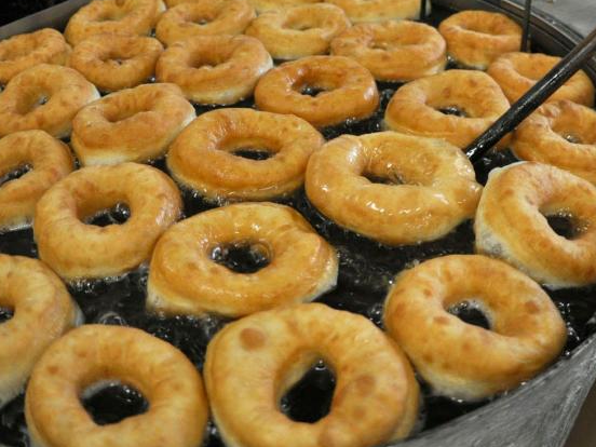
Prompt: Distance of the glazed donut at [284, 362] from the lens?
Response: Roughly 49.5 centimeters.

Prompt: Can you tell how far the spot at pixel [427, 296] is from the camera?
Response: Roughly 51.8 centimeters.

Prompt: Tell me the distance from the camera to the spot at pixel [178, 301].
Response: Roughly 53.0 centimeters.

Prompt: If you measured straight from the glazed donut at [284, 362] to the spot at pixel [449, 355] with a ruler, what would you get?
Response: Roughly 7.5 centimeters.

Prompt: How much distance separates the camera from the spot at pixel [135, 296]?
Response: Roughly 54.5 centimeters.

